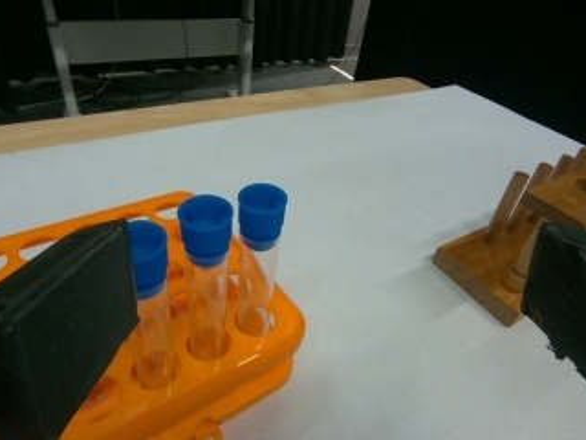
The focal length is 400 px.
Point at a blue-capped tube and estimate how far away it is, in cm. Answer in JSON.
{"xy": [262, 198], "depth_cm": 13.6}
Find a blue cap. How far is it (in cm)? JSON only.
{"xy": [147, 233], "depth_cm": 11.2}
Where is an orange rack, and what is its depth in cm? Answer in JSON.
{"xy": [176, 411], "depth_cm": 14.7}
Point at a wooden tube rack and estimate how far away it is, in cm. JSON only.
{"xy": [581, 193], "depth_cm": 22.5}
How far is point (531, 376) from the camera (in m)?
0.23
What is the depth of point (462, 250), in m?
0.28
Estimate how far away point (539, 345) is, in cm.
24.5
